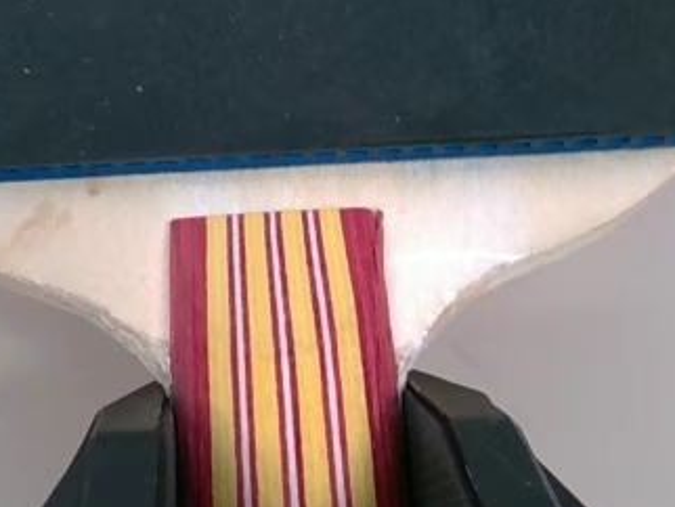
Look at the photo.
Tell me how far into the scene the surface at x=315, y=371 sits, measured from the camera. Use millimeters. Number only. 86
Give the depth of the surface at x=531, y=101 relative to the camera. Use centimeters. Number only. 11.1
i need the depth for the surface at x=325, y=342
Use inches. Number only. 3.5
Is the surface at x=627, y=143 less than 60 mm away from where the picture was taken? no
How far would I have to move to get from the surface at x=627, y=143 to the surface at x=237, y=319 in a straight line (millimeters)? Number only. 57
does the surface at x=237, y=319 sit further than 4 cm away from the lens yes
